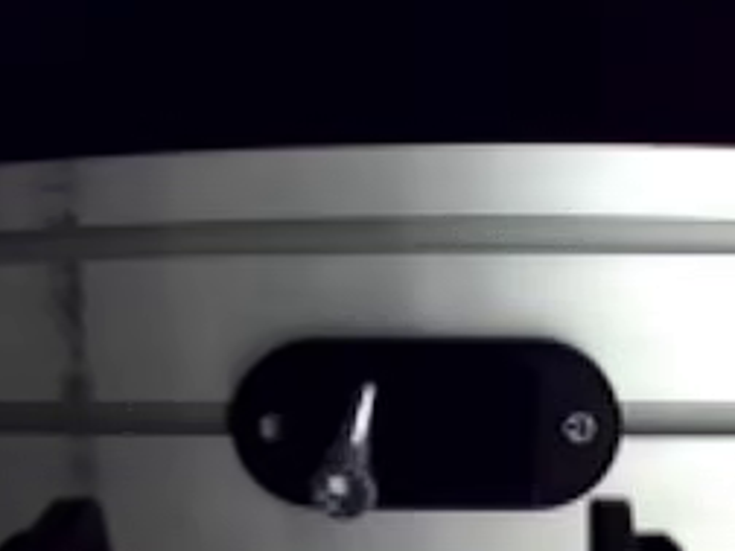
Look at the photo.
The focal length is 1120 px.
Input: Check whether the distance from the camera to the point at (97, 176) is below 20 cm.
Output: No.
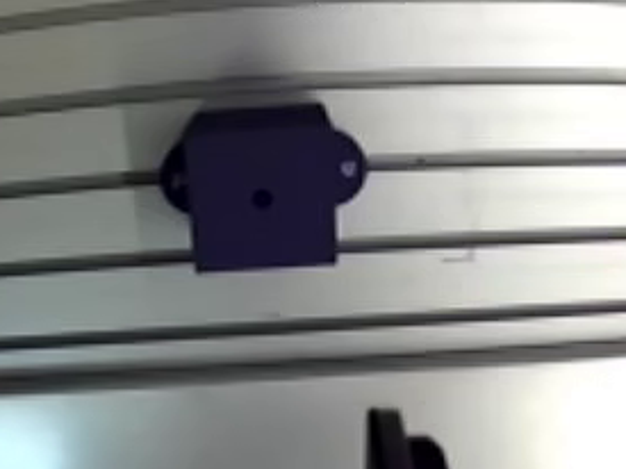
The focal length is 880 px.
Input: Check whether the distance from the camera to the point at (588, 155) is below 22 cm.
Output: No.
